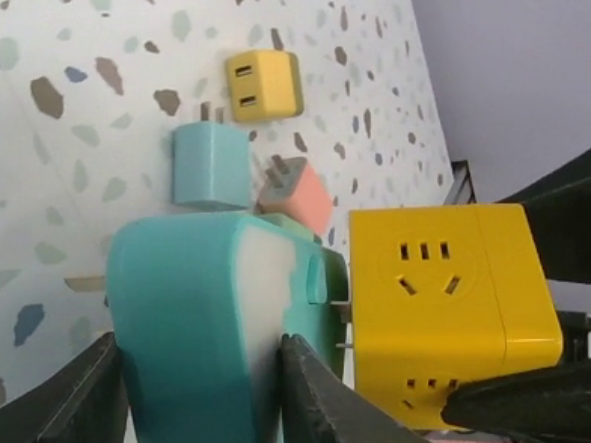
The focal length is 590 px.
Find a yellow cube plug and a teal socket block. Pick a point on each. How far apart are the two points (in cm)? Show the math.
Yellow cube plug: at (261, 76), depth ~ 34.5 cm
Teal socket block: at (211, 151), depth ~ 30.4 cm
Offset across the image ~ 5.8 cm
Depth offset = 34.5 - 30.4 = 4.1 cm
Total distance = sqrt(offset across the image**2 + depth offset**2) = sqrt(5.8**2 + 4.1**2) = 7.1 cm
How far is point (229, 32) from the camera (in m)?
0.364
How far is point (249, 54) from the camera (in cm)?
34.7
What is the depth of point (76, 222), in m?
0.264
